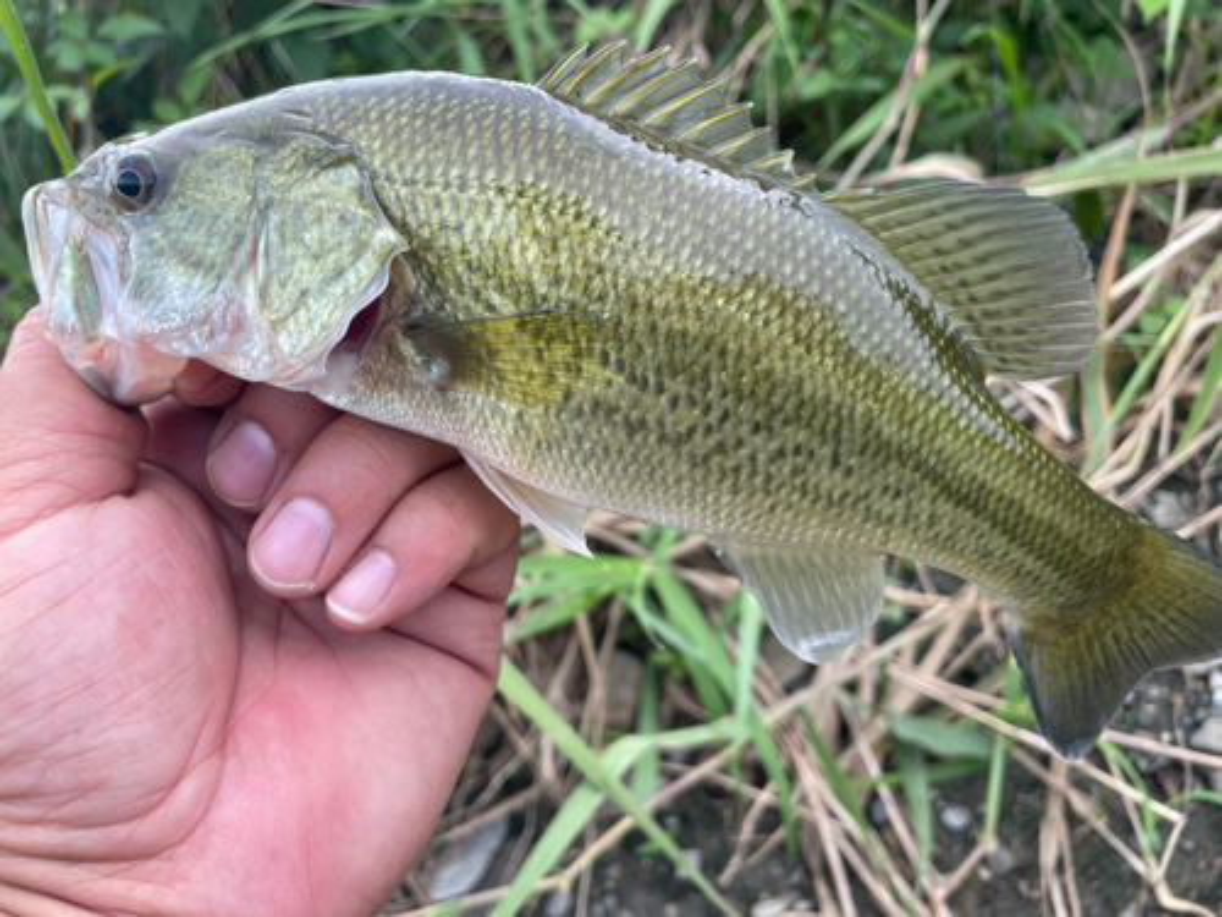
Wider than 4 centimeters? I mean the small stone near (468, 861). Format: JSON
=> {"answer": false}
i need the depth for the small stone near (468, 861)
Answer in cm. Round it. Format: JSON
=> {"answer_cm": 44}
